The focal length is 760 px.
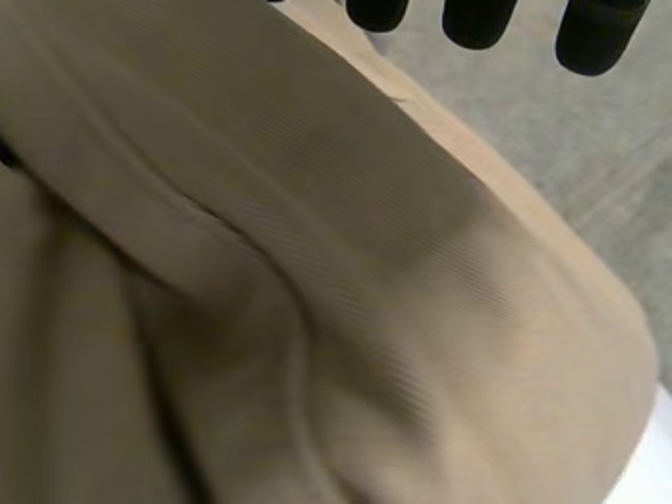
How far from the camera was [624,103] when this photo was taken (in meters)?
0.695

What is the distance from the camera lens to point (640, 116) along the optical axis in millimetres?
687

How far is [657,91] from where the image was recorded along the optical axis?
26.88 inches

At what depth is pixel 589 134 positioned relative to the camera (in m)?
0.707

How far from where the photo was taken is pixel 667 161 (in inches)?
26.44

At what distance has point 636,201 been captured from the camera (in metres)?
0.679
